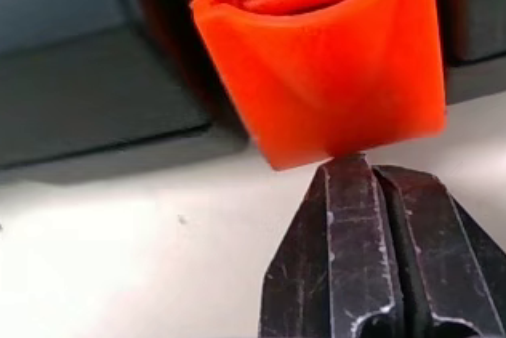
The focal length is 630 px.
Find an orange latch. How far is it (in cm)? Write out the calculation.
Location: (321, 58)
Opposite edges: (216, 73), (438, 16)
Size in pixels = sqrt((438 - 216)^2 + (73 - 16)^2) = 229 px
True size: about 2.6 cm
Depth = focal length * true size / size in pixels = 630 * 2.6 / 229 = 7.2 cm
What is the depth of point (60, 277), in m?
0.122
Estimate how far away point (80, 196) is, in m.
0.124
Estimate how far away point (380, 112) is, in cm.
8.3
